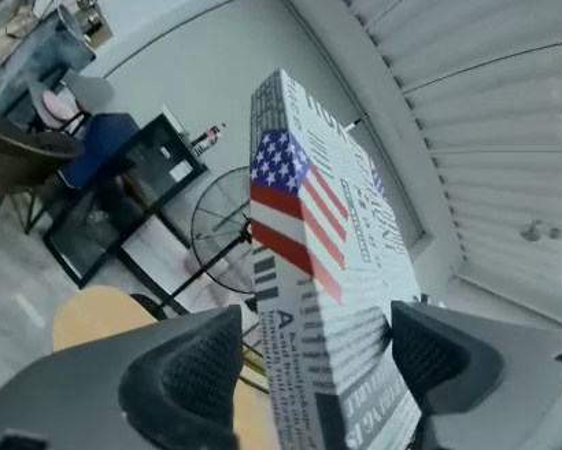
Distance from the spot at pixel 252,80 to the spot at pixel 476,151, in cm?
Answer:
approximately 223.1 cm
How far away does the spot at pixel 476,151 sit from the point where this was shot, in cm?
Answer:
approximately 134.6 cm
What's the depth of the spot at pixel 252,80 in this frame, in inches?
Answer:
approximately 63.1 in
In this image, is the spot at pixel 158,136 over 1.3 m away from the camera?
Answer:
no
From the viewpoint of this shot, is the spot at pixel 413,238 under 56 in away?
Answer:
no
